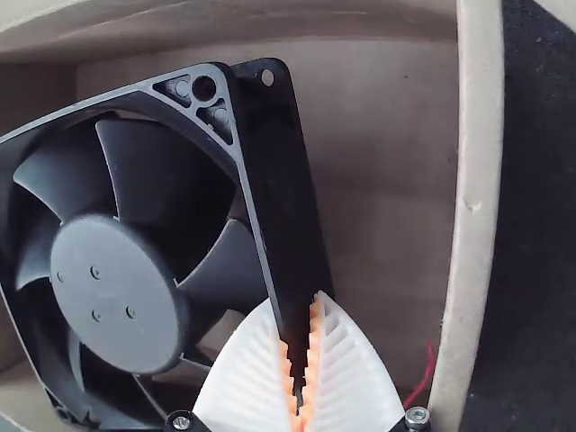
1. Which is at a greater distance from the camera, the spot at (166,67) or the spot at (562,228)?
The spot at (166,67)
2. In this image, which is closer: the spot at (305,103) or the spot at (527,26)?
The spot at (527,26)
3. How far off is the spot at (256,394) from whoever took this picture?
108 mm
4. How far is the spot at (96,158) from me, looking through this camera?
134 mm
5. For the log: distance between the spot at (527,26) and the spot at (256,394)?
132 mm
6. Now find how far the spot at (207,297) is from the spot at (305,103).
72 mm
7. Find the real distance, not the image one, between the spot at (96,158) and the spot at (562,228).
145 mm
